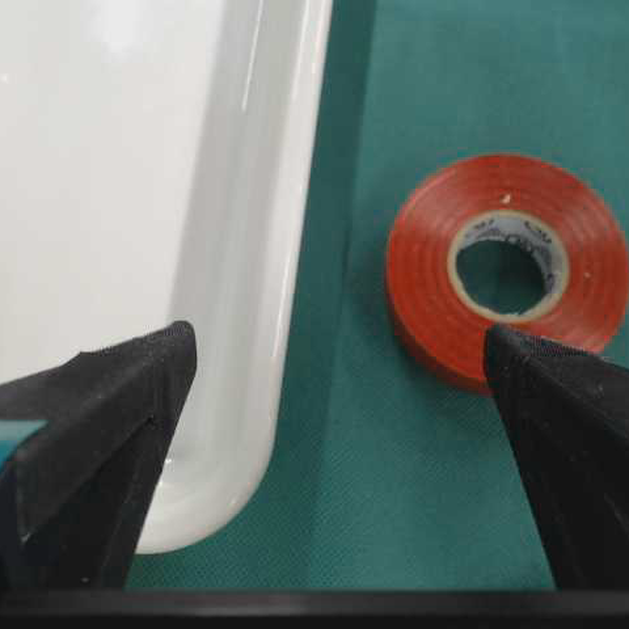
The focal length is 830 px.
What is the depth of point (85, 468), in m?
0.115
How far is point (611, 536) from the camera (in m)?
0.114
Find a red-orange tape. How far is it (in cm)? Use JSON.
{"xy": [519, 199], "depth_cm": 25.7}
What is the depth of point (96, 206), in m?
0.272
